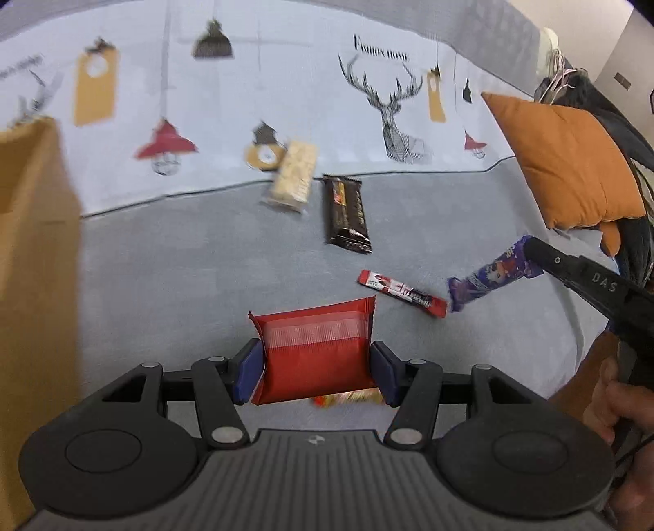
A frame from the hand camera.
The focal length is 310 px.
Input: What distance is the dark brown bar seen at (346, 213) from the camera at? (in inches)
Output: around 14.3 inches
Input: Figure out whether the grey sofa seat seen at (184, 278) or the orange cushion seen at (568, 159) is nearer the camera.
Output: the grey sofa seat
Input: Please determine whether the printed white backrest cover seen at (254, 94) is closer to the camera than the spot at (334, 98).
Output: yep
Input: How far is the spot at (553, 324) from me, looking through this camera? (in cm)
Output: around 38.2 centimeters
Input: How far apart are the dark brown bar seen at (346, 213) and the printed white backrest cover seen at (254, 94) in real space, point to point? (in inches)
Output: around 8.5 inches
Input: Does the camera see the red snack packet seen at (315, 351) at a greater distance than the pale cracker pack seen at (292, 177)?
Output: nope
